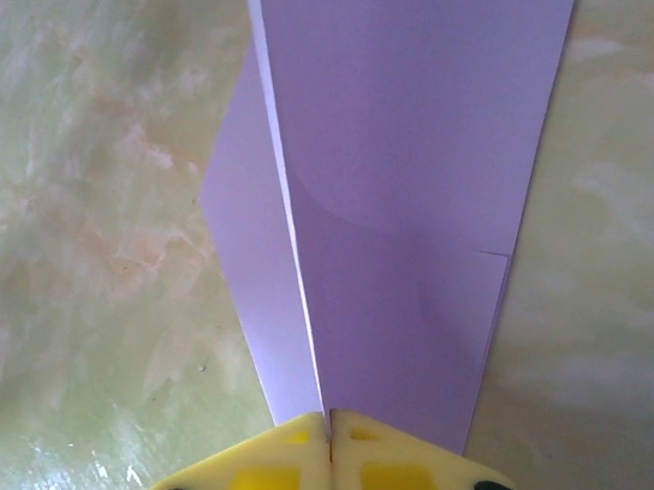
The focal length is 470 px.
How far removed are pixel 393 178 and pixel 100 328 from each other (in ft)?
0.404

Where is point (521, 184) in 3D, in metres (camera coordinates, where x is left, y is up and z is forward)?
(-0.040, 0.013, 0.098)

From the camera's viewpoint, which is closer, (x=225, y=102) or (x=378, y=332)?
(x=378, y=332)

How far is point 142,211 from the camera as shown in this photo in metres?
0.170

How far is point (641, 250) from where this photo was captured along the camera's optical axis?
8.4 cm

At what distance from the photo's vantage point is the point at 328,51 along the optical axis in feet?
0.444

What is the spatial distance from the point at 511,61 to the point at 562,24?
0.012m

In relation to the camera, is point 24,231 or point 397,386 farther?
point 24,231

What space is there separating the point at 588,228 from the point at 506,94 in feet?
0.112

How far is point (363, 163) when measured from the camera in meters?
0.120

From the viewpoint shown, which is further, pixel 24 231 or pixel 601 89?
pixel 24 231

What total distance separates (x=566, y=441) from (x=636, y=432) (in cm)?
1.1

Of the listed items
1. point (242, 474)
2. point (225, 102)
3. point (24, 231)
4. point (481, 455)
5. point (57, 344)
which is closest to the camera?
point (242, 474)

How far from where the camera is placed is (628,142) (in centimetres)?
8.9

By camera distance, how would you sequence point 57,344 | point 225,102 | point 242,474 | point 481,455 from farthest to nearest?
point 57,344, point 225,102, point 481,455, point 242,474

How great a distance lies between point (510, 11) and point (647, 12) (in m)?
0.026

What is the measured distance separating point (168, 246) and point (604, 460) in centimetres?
13.3

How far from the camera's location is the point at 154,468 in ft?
0.457

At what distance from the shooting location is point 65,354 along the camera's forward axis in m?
0.178

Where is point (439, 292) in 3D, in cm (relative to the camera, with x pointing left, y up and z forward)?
(-2.4, -1.0, 10.2)

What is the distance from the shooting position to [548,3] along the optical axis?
102 mm

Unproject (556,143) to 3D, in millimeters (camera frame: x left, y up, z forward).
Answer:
(-47, 21, 96)

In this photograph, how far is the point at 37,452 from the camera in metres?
0.176
